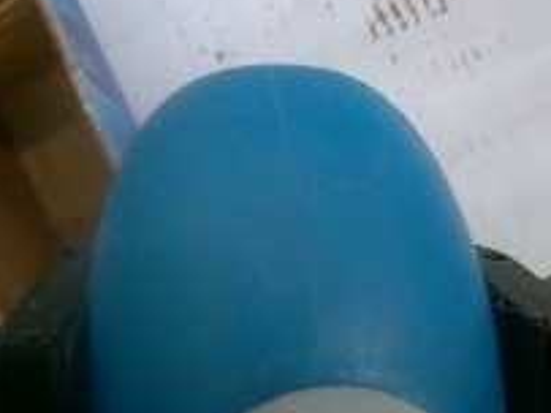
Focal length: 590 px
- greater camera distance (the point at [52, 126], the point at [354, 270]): The point at [52, 126]
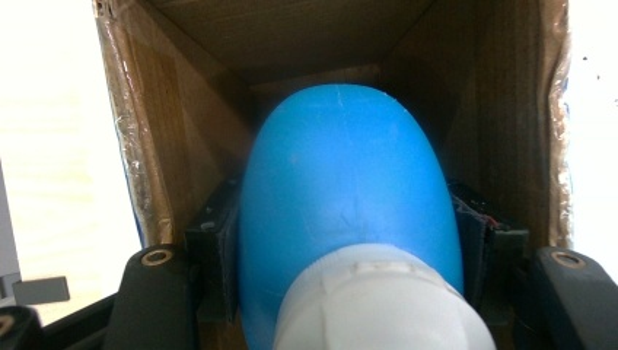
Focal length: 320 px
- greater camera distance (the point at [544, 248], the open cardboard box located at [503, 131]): The open cardboard box located at [503, 131]
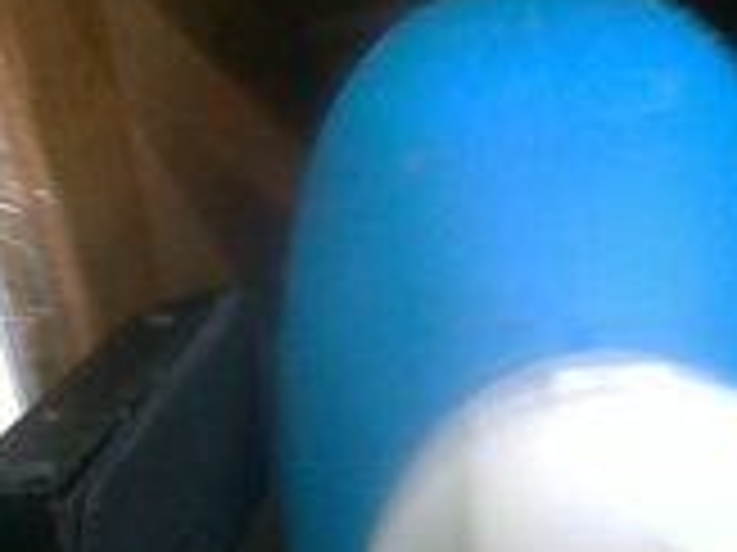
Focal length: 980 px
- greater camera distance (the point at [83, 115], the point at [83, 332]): The point at [83, 115]
